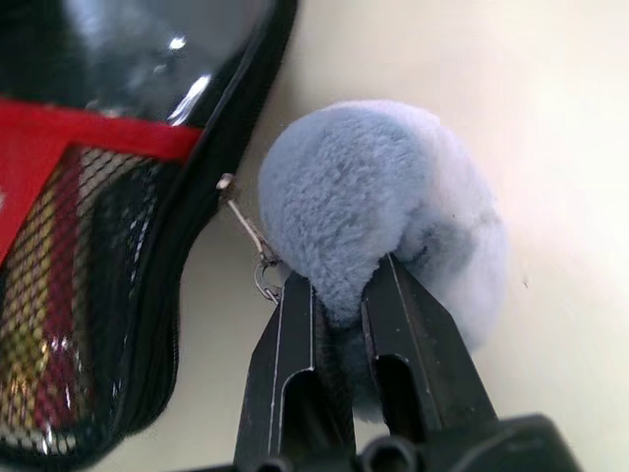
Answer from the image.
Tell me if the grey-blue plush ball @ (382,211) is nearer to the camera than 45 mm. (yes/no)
no
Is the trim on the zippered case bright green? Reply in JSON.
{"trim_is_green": false, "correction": "the trim is red"}
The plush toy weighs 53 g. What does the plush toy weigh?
53 g
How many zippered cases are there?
Just one
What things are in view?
Plush toy, zippered mesh case, black gripper, pale surface
